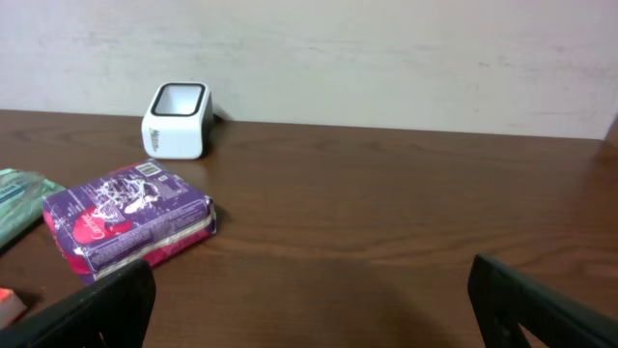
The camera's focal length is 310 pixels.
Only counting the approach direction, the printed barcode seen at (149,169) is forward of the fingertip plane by twenty-five centimetres.
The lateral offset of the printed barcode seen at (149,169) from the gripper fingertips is eighteen centimetres left.
